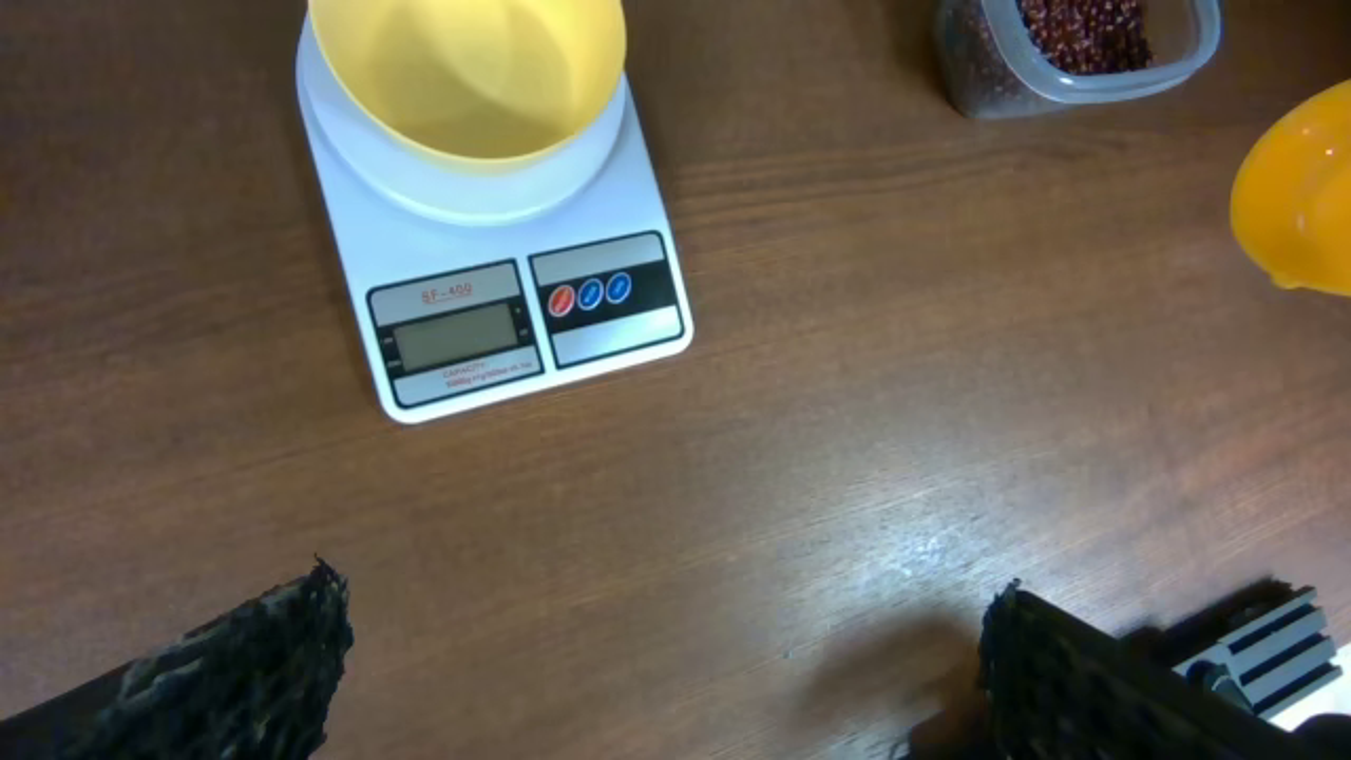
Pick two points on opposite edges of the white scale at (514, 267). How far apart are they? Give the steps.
Physical size ≈ 15.0 cm
Opposite edges: (334, 229), (644, 146)
Size in pixels = sqrt((644 - 334)^2 + (229 - 146)^2) = 321 px
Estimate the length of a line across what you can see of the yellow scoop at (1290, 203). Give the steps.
Physical size ≈ 5.4 cm
Opposite edges: (1290, 112), (1290, 286)
Size in pixels = 286 - 112 = 174 px
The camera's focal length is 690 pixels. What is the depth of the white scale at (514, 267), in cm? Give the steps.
Distance from the camera = focal length * physical size / size in pixels = 690 * 15.0 / 321 = 32.2 cm
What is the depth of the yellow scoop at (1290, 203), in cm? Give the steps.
Distance from the camera = focal length * physical size / size in pixels = 690 * 5.4 / 174 = 21.4 cm
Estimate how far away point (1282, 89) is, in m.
0.534
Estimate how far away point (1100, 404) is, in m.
0.444
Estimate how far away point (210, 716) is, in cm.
7.0
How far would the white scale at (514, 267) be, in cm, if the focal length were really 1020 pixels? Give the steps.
Distance from the camera = focal length * physical size / size in pixels = 1020 * 15.0 / 321 = 47.7 cm
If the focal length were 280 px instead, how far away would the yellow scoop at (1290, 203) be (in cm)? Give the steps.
Distance from the camera = focal length * physical size / size in pixels = 280 * 5.4 / 174 = 8.7 cm
